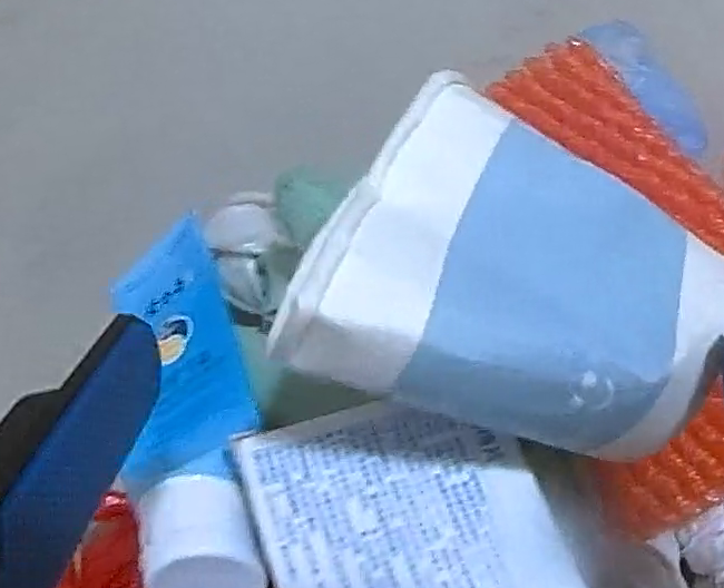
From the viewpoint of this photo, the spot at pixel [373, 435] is 0.137 m away.
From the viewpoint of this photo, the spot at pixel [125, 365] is 0.109 m away.
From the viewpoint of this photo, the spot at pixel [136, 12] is 0.368 m away.
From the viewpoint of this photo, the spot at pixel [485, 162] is 0.125 m away.
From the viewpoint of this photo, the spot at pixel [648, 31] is 0.299 m away.
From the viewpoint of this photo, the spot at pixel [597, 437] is 0.118 m away.
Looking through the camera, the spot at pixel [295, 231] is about 0.188 m away.
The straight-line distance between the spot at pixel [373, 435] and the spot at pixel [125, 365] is 0.052 m.
